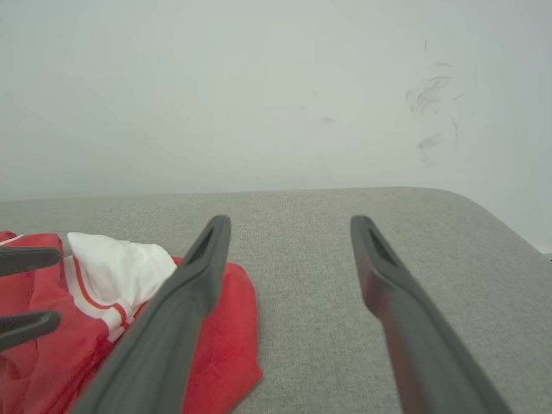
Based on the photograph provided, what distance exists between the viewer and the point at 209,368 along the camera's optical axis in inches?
7.35

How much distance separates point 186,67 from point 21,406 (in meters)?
0.505

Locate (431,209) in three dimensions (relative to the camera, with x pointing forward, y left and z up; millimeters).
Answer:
(402, -210, -3)

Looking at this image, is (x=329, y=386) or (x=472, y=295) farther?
(x=472, y=295)

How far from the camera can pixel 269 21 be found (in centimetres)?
49.5

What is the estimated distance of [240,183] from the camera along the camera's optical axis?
2.059 ft

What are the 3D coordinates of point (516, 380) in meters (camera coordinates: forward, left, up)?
(0.197, -0.166, -0.121)

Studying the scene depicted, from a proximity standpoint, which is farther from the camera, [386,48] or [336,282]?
[386,48]

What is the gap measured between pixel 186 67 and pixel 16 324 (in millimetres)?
482

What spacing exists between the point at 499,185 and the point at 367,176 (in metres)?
0.311

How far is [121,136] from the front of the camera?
0.575 metres

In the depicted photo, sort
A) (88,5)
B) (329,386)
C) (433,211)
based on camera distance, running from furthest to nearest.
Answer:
1. (88,5)
2. (433,211)
3. (329,386)

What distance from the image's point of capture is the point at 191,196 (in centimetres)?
45.0

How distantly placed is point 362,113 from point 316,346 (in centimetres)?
46.4

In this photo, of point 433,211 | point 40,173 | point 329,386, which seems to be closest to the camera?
point 329,386

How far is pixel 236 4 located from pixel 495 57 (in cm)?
46.8

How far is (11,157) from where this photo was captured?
589 millimetres

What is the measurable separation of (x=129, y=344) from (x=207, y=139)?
551mm

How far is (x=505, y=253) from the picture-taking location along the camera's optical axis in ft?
1.055

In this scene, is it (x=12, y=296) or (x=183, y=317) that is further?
(x=12, y=296)

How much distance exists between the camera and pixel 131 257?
0.799 feet

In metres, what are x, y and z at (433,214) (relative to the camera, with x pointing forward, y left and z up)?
(0.389, -0.207, -0.010)

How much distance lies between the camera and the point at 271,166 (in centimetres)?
61.2
